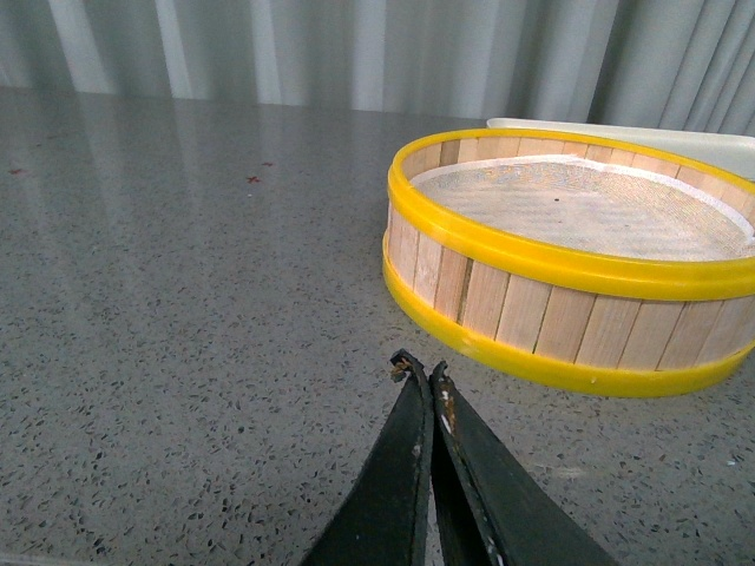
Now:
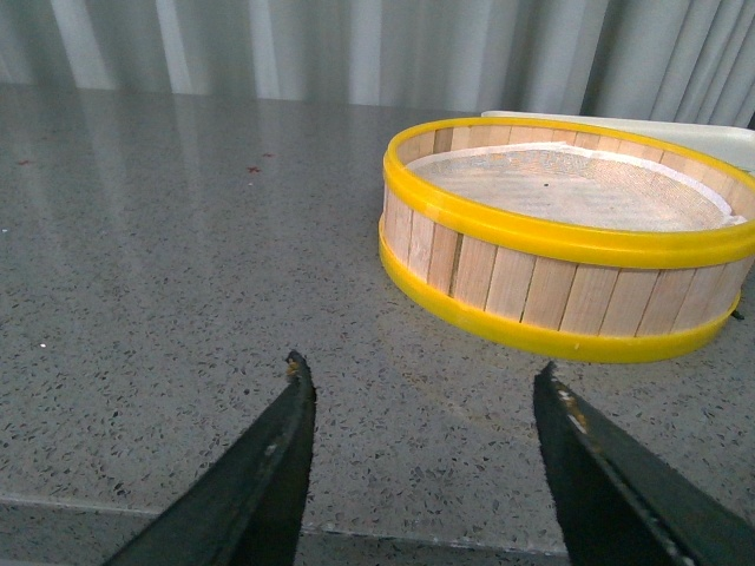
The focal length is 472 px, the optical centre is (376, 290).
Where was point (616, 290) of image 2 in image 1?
[637, 323]
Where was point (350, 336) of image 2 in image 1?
[352, 366]
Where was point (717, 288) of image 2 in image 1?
[745, 319]
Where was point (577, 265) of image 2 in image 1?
[596, 296]
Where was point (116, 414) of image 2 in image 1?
[99, 456]
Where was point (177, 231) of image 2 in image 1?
[172, 247]
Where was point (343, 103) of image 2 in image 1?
[346, 109]
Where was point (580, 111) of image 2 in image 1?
[588, 118]
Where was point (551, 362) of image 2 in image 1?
[566, 396]
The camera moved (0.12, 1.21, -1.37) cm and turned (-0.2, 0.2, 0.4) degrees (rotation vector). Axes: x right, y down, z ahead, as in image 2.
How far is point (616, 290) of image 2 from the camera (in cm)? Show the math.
Same point in image 1: (637, 323)
Lens distortion: small
With the camera's turn undone = (637, 323) rotated by (0.2, -0.2, -0.4) degrees = (635, 319)
Shift in y = 319 - 290 = 29 px
Pixels from centre = 319 - 290 = 29 px
Depth = (focal length * move down - pixels from centre * move ahead) / shift = (472 * 1.21 - 29 * (-1.37)) / 29 = (571.12 - (-39.73)) / 29 = 610.85 / 29 = 21.1 cm
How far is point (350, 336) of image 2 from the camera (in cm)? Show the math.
Same point in image 1: (352, 366)
Lens distortion: small
With the camera's turn undone = (352, 366) rotated by (0.2, -0.2, -0.4) degrees = (351, 364)
Shift in y = 364 - 336 = 28 px
Pixels from centre = 364 - 290 = 74 px
Depth = (focal length * move down - pixels from centre * move ahead) / shift = (472 * 1.21 - 74 * (-1.37)) / 28 = (571.12 - (-101.38)) / 28 = 672.5 / 28 = 24.0 cm
